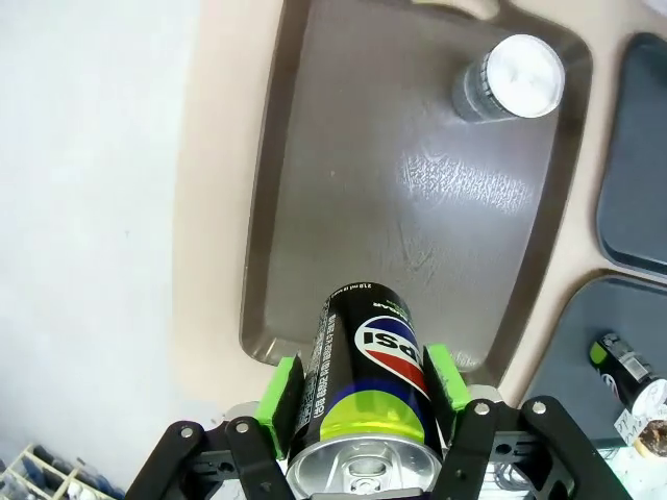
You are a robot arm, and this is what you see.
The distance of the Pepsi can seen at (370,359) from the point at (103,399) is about 65.7 in.
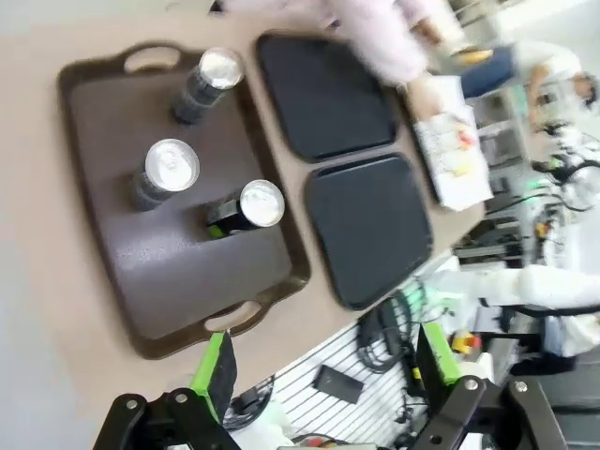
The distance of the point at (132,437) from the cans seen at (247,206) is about 11.5 in.
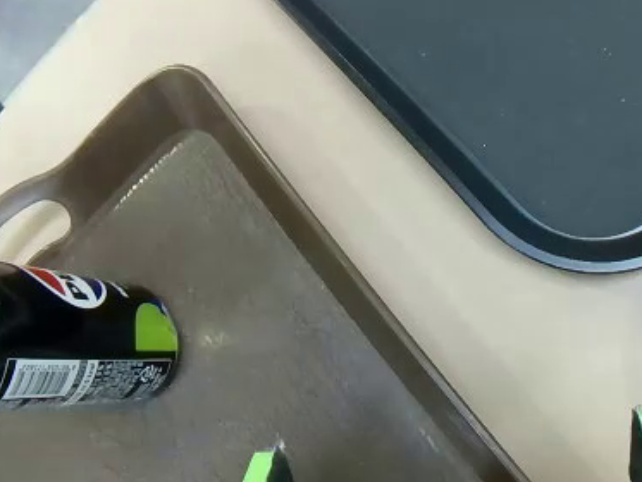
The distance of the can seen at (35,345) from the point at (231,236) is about 4.2 in.
